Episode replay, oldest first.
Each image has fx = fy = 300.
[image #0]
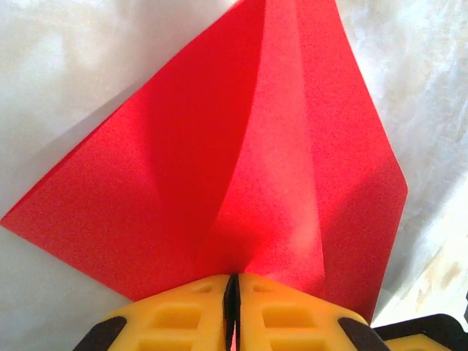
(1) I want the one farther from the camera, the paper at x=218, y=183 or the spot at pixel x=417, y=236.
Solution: the spot at pixel x=417, y=236
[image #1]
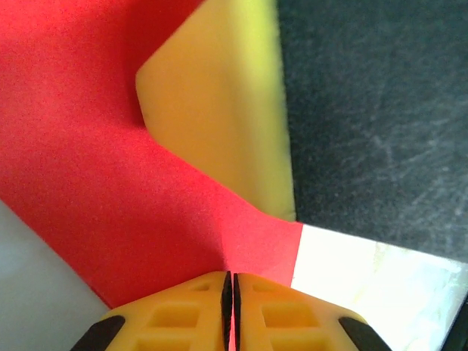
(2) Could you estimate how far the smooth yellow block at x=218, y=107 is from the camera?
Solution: around 1.8 in
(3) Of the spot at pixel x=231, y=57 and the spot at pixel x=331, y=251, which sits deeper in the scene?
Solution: the spot at pixel x=331, y=251
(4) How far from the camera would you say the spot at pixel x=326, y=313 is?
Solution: around 2.6 in
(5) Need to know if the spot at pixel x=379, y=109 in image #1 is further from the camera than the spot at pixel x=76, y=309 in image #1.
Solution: nope
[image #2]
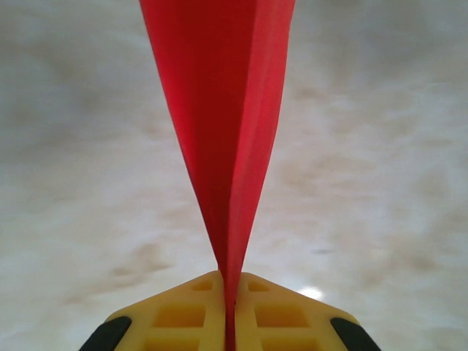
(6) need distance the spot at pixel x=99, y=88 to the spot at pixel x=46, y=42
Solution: around 2.1 in
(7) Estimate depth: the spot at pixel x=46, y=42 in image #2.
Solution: around 9.1 in
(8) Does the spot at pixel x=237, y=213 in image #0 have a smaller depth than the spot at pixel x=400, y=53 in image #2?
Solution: yep
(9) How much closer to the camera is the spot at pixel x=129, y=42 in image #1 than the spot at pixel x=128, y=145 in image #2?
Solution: 6.9 in
